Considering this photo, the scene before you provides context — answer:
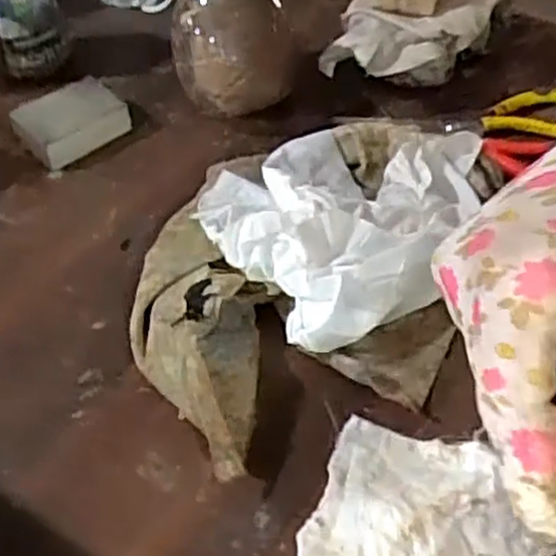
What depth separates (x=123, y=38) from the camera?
0.666 metres

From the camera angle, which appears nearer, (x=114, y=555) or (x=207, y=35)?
(x=114, y=555)

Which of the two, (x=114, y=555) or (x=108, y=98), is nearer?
(x=114, y=555)

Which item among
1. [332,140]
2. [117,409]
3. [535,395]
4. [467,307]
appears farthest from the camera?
[332,140]

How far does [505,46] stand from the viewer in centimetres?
62.7

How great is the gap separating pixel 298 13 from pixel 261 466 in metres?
0.427

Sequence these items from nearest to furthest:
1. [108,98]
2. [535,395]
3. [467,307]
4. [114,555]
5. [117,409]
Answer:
[535,395] < [467,307] < [114,555] < [117,409] < [108,98]

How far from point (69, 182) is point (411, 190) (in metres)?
0.235

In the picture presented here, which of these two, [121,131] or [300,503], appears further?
[121,131]

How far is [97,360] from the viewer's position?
0.457 m

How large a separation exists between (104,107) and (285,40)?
14.3 cm

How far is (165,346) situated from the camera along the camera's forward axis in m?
0.428

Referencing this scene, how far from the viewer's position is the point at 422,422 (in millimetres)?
429

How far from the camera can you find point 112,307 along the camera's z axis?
0.485 m

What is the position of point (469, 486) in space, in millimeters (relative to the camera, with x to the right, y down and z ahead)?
(94, 102, 383)

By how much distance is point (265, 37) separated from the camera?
56.2 centimetres

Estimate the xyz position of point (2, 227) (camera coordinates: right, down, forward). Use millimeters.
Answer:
(-182, -33, 528)

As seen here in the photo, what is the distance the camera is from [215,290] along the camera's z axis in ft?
1.465

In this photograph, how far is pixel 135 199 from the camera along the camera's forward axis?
539 millimetres

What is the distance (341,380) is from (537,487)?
0.233 meters

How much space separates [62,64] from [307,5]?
0.703ft

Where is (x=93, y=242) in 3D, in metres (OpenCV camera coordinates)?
(-0.121, -0.023, 0.519)

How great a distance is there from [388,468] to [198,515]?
0.099m
